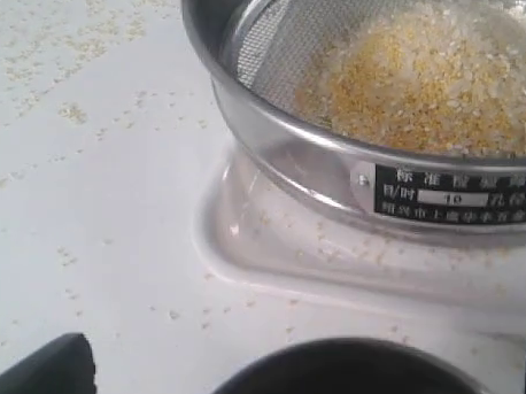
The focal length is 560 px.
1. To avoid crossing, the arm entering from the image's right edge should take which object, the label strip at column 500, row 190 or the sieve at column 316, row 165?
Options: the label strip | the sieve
the label strip
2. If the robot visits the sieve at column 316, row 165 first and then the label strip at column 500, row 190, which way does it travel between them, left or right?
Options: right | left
right
